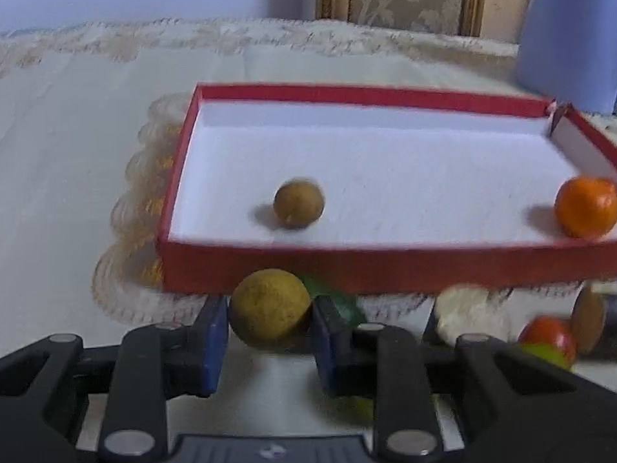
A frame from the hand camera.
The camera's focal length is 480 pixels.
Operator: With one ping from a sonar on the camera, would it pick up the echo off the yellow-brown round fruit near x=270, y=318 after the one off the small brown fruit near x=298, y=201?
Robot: no
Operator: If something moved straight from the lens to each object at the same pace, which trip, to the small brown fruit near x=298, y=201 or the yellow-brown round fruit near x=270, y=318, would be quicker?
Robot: the yellow-brown round fruit
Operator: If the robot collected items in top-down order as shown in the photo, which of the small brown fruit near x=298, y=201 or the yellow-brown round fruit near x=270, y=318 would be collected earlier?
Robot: the small brown fruit
